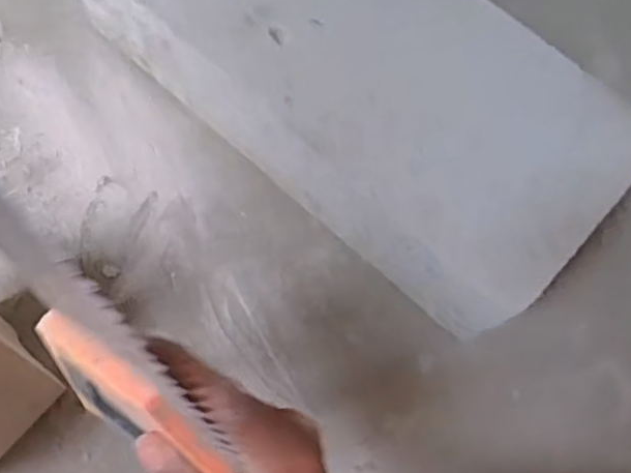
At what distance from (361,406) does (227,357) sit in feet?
0.384

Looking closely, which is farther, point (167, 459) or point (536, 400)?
point (536, 400)

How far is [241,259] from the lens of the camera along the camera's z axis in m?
0.576

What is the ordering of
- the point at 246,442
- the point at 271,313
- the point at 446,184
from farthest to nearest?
the point at 271,313
the point at 446,184
the point at 246,442

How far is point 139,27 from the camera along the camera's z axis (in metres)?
0.557

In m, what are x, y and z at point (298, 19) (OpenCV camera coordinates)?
(-0.016, -0.172, 0.541)

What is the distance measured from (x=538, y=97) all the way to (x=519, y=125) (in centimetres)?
2.9

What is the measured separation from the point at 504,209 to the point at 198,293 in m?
0.250

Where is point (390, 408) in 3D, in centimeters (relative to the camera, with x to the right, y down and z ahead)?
(5.9, 14.2, 56.2)

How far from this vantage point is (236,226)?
0.585 meters

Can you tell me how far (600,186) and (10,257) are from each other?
0.474m

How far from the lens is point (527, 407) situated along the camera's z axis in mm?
579

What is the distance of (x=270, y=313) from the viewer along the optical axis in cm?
56.8

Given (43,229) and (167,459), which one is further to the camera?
(43,229)

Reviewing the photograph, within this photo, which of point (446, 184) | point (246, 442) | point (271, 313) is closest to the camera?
point (246, 442)

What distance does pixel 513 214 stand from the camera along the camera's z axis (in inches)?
20.36

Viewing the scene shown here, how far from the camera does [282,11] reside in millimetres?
541

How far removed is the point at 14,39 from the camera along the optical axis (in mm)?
615

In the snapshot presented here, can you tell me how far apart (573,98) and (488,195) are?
0.349ft

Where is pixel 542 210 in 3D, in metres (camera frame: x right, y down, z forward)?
(0.162, -0.018, 0.522)

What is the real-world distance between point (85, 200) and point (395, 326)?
0.962 ft

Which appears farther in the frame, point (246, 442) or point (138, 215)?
point (138, 215)

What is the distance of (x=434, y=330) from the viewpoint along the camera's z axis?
581mm
